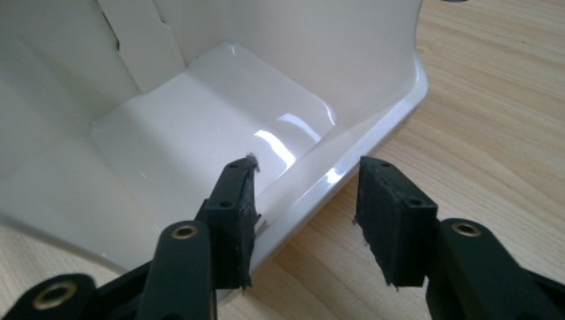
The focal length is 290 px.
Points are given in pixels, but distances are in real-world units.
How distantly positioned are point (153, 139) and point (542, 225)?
226mm

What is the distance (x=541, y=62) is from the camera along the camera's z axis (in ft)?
0.669

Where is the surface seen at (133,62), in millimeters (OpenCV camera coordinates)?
(-103, -67, 199)

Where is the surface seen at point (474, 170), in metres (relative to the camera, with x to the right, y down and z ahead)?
(0.109, 0.006, 0.164)

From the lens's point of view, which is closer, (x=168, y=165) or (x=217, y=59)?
(x=168, y=165)

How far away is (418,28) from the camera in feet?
0.757

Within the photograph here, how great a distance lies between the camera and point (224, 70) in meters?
0.219

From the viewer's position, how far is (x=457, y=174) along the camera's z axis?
0.164 m

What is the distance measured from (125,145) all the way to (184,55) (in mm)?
81

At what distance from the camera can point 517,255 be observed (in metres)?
0.140

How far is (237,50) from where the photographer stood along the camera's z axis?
0.229m

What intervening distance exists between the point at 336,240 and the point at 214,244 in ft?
0.305

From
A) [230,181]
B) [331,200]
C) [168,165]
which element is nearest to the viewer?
[230,181]

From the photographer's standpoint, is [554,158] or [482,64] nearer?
[554,158]

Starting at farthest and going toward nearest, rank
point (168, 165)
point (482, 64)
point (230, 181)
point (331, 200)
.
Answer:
1. point (482, 64)
2. point (168, 165)
3. point (331, 200)
4. point (230, 181)

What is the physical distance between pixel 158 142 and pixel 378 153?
13.9cm

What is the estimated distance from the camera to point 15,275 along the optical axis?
0.149 meters

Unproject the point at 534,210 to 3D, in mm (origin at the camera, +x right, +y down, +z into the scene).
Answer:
(131, 26, 150)

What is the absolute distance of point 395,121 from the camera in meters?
0.118

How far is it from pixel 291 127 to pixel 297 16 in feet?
0.221

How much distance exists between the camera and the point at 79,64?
18.1 cm

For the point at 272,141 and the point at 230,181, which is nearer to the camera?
the point at 230,181

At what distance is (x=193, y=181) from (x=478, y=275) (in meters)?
0.150
